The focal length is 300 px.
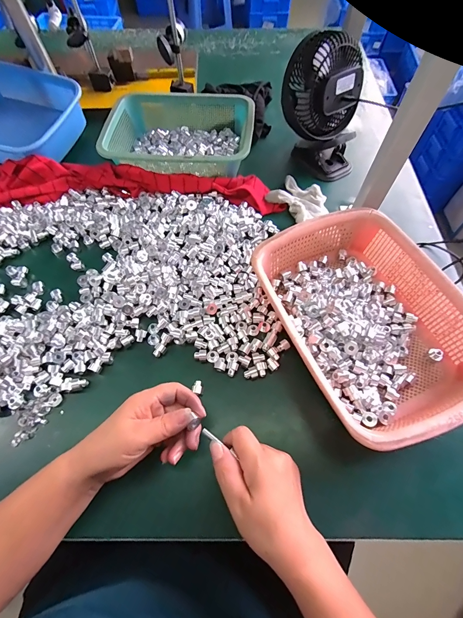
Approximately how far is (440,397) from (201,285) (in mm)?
344

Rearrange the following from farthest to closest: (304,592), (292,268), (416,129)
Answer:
(292,268) → (416,129) → (304,592)

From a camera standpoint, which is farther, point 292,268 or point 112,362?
point 292,268

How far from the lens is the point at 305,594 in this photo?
9.69 inches

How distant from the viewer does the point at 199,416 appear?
32.9 cm

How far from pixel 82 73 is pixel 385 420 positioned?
3.161ft

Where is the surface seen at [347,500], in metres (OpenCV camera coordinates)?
(0.135, 0.223, 0.349)

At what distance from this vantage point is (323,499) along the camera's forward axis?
1.149 ft

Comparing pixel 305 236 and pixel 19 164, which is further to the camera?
pixel 19 164

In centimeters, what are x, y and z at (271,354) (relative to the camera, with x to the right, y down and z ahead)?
(5.5, 6.2, 40.7)

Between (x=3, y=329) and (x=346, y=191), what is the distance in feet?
2.010

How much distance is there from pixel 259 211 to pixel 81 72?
0.617 metres

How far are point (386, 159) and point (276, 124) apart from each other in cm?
34.5

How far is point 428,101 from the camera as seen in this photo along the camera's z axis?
1.098 ft

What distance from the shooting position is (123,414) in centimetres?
30.9

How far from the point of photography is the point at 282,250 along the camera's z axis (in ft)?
1.434

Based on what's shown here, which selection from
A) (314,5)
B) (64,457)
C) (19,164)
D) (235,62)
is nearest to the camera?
(64,457)

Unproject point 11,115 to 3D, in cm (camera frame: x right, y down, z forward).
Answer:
(-50.0, -44.0, 68.1)

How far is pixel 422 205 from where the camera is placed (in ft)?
1.779

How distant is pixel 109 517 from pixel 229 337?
0.255 metres

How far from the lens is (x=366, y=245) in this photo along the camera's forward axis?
47.1 cm

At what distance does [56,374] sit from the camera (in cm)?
39.7

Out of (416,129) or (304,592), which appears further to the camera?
(416,129)
